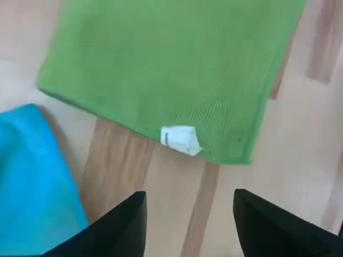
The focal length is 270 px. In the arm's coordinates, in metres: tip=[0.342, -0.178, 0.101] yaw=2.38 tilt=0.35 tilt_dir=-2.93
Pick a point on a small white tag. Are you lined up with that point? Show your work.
Small white tag: at (179, 138)
Spot straight below the gripper: (150, 171)
Gap right in the picture ≈ 0.015 m
Gap up in the picture ≈ 0.025 m
Picture right, in the arm's axes = (cos(yaw), sin(yaw)) = (cos(2.38), sin(2.38)) = (-0.724, 0.690)
Picture up, in the arm's axes = (-sin(yaw), cos(yaw)) = (-0.690, -0.724)
Move = gap right · picture right + gap up · picture up = 0.015 · (-0.724, 0.690) + 0.025 · (-0.690, -0.724) = (-0.028, -0.008) m
Goal = tip + move = (0.342, -0.178) + (-0.028, -0.008) = (0.314, -0.186) m
Distance to move = √((-0.028)² + (-0.008)²) = 0.029 m
Lined up (within 0.02 m)? 0.029 ≥ 0.02, so no
